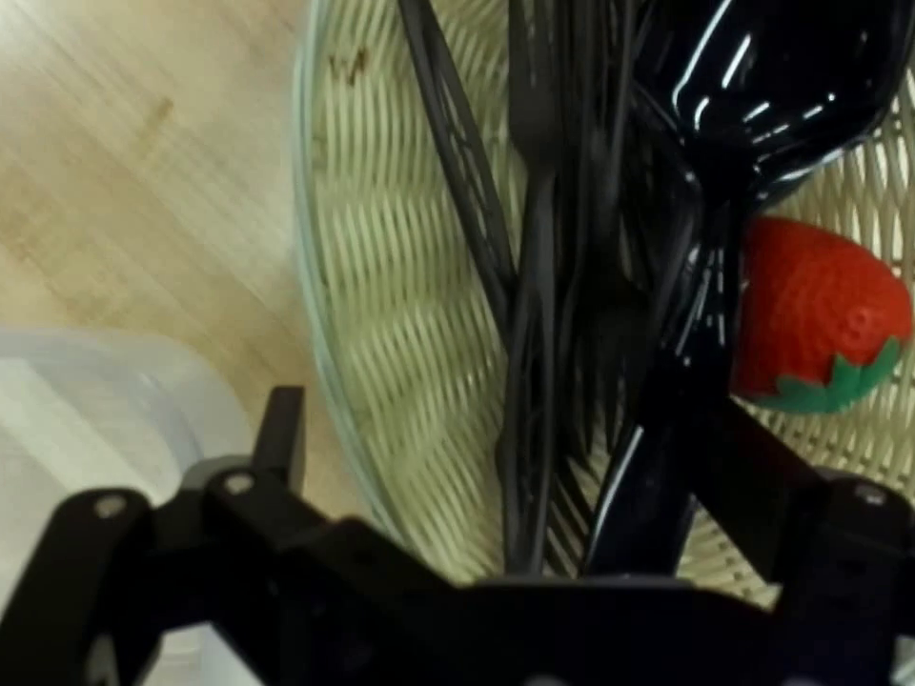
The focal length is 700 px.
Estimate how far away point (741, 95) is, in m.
0.155
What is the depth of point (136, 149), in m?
0.228
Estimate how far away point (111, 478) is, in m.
0.254
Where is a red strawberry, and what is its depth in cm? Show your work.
Pixel: (826, 311)
Edge pixels: (818, 410), (833, 235)
Size in the image = √((833 - 818)² + (410 - 235)²) = 176 px
Actual size ≈ 4.1 cm
Depth = focal length × actual size / size in the image = 700 × 4.1 / 176 = 16.3 cm
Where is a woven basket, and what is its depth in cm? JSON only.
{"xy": [412, 360], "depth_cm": 19.9}
